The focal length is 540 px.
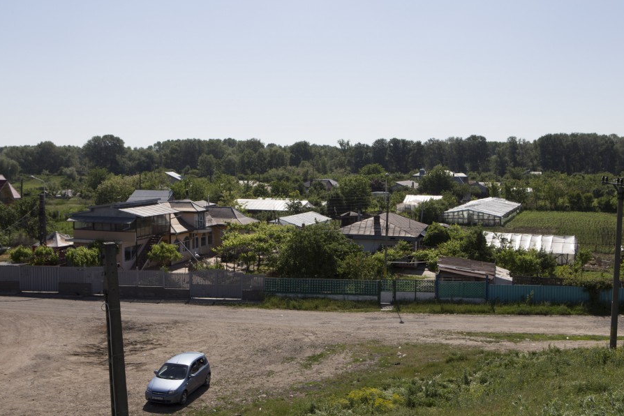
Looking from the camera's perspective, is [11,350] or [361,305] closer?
[11,350]

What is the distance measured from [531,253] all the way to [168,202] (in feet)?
100

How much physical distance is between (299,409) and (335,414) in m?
1.95

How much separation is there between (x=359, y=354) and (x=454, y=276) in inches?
486

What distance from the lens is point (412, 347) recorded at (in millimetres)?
23927

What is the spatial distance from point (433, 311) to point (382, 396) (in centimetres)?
1492

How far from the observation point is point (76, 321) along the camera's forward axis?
28.4m

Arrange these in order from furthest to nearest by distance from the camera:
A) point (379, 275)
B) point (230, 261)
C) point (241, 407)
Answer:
1. point (230, 261)
2. point (379, 275)
3. point (241, 407)

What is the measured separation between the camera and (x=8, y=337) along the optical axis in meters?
25.4

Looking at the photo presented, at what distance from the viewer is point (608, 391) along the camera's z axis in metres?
13.8

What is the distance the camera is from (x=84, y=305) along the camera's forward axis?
31951mm

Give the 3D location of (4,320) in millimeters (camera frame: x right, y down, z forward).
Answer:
(-16268, 5930, 28307)

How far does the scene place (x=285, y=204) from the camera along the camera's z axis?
75.8 meters

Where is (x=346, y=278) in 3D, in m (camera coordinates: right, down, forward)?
(2.29, 4.65, 35.47)

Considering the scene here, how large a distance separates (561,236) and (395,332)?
3390 centimetres

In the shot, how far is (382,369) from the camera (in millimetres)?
21019

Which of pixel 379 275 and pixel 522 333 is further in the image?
pixel 379 275

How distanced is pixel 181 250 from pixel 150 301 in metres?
13.3

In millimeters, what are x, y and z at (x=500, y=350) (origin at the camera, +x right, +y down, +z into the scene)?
(8139, 6125, 23088)

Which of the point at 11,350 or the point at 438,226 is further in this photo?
the point at 438,226

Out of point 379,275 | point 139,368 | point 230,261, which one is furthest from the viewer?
point 230,261

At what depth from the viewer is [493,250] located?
43.3m

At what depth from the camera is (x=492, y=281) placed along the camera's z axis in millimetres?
32701
